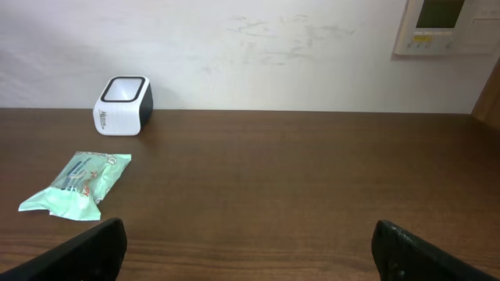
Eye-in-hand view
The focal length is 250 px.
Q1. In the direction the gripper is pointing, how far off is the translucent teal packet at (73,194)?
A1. It's 0.175 meters.

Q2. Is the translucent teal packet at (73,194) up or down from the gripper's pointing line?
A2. Move down.

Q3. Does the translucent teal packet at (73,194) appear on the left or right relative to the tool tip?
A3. The translucent teal packet at (73,194)? left.

